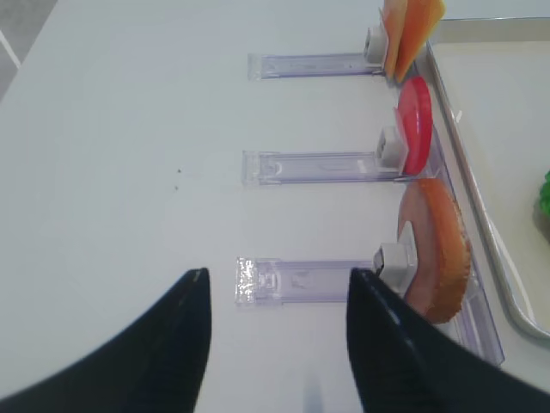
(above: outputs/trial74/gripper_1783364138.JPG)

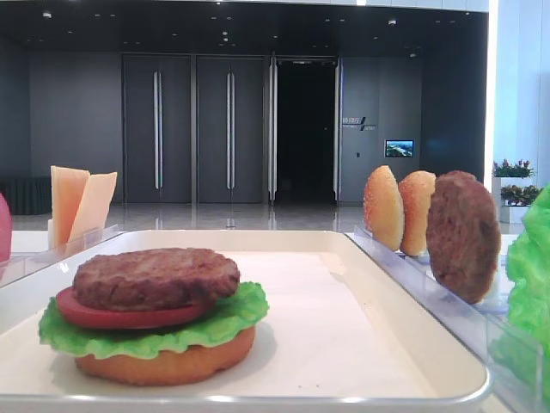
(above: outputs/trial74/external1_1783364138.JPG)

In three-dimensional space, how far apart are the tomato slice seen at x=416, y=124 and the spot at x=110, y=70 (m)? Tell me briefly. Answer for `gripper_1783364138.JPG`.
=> Straight line: 0.353 m.
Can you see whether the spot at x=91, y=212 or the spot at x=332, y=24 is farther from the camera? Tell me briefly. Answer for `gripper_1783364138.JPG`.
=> Farther: the spot at x=332, y=24
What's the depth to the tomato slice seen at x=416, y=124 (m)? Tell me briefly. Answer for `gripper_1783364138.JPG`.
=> Approximately 0.337 m.
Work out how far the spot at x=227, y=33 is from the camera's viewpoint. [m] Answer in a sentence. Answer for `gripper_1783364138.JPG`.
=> The depth is 0.531 m.
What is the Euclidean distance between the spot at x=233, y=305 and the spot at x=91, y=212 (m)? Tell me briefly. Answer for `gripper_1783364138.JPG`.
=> Straight line: 0.157 m.
